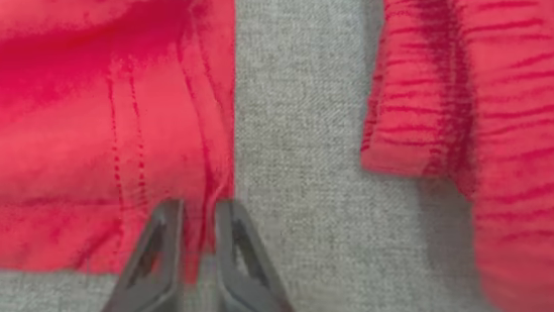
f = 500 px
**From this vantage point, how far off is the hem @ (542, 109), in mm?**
84 mm.

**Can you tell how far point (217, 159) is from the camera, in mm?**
106 mm.

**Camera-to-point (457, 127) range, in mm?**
99 mm.

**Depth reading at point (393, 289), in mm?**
105 mm.

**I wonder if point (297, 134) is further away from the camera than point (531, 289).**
Yes.

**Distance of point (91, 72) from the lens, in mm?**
109 mm.

